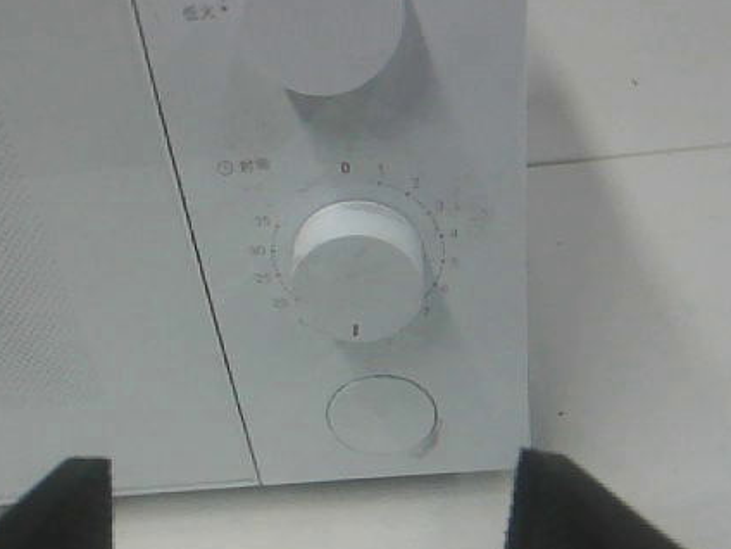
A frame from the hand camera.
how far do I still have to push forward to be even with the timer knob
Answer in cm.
11.4 cm along the approach axis.

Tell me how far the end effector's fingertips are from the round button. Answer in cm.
My estimate: 16.3 cm.

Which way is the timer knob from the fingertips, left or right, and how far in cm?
Approximately 1.5 cm right.

